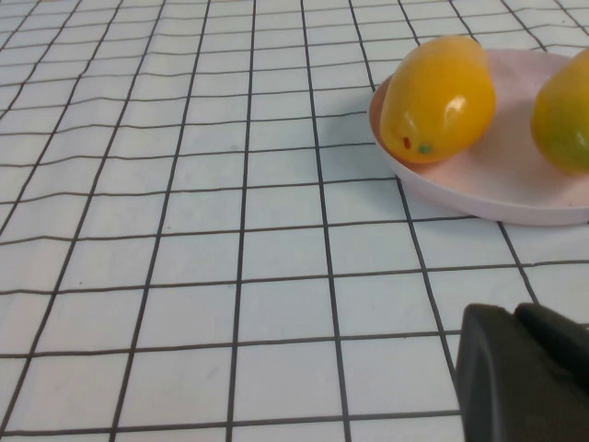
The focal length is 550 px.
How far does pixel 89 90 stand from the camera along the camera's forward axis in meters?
0.460

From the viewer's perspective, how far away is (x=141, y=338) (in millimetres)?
272

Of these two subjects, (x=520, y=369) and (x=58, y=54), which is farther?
(x=58, y=54)

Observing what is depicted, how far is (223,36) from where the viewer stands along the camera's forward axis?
1.703 feet

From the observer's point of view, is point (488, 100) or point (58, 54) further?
point (58, 54)

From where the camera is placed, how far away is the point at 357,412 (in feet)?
0.773

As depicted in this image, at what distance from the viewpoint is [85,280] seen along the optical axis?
0.995 feet

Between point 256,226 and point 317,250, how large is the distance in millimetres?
42

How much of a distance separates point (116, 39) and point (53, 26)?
8.6 centimetres

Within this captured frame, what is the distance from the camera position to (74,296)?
0.296 m

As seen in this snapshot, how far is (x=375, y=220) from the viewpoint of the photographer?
0.321 meters

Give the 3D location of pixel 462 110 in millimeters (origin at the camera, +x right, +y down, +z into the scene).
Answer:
(94, -65, 307)

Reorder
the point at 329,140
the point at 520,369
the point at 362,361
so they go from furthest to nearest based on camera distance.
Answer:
the point at 329,140 > the point at 362,361 > the point at 520,369

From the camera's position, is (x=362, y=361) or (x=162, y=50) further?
(x=162, y=50)

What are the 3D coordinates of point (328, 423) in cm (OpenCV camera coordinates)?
(1.5, 8.1, 23.3)

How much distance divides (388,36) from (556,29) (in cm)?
14.3

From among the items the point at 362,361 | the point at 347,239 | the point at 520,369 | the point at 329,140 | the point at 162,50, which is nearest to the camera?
the point at 520,369

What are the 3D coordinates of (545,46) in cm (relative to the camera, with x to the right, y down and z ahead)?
(21.0, -15.0, 46.3)

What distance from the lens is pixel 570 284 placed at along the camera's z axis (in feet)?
0.908

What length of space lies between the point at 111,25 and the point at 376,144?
0.353m

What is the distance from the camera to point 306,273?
295mm

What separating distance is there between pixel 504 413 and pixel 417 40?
46.3 centimetres

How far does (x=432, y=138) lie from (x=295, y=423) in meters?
0.169
